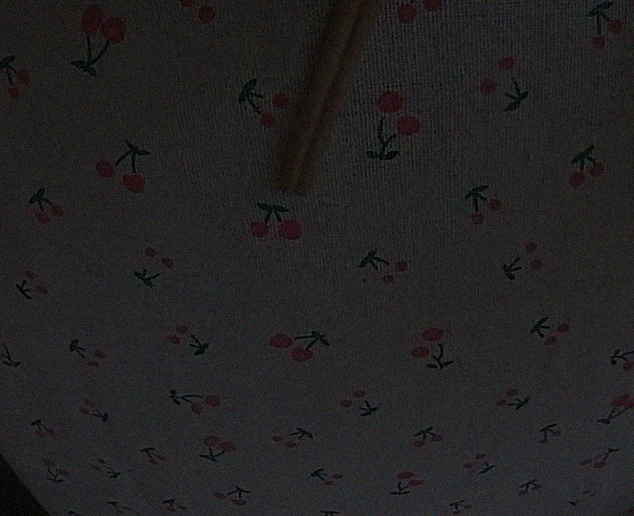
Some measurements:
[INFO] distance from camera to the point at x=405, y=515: 242 millimeters.
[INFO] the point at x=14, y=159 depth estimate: 148 millimeters.
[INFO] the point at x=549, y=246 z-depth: 158 millimeters.
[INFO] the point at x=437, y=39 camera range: 125 millimeters.
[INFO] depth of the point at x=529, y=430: 207 millimeters.
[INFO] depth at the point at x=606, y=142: 139 millimeters.
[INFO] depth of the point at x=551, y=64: 128 millimeters.
